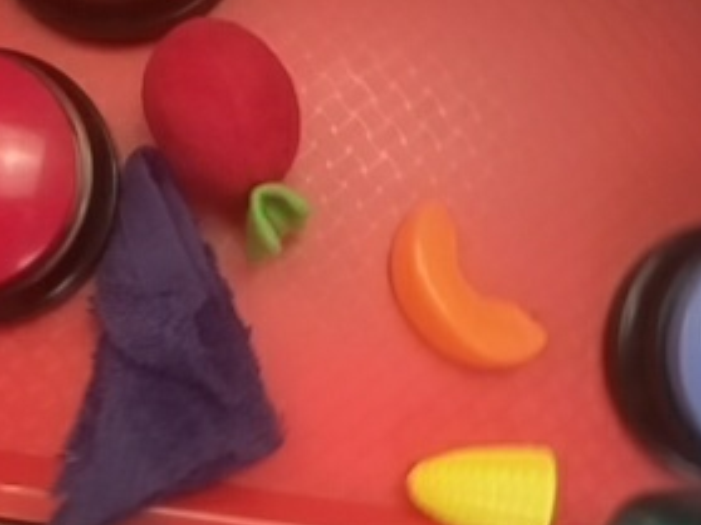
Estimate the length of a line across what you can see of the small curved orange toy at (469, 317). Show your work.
Actual span ≈ 5.6 cm
Edge pixels: (398, 231), (510, 367)
Apparent span = √((510 - 398)² + (367 - 231)²) = 176 px
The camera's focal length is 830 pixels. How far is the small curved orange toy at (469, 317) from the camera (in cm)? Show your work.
Depth = focal length · actual span / apparent span = 830 · 5.6 / 176 = 26.4 cm
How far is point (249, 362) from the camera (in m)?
0.257
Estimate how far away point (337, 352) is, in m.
0.268
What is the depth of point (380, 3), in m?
0.273
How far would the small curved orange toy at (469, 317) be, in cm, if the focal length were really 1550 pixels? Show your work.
Depth = focal length · actual span / apparent span = 1550 · 5.6 / 176 = 49.3 cm
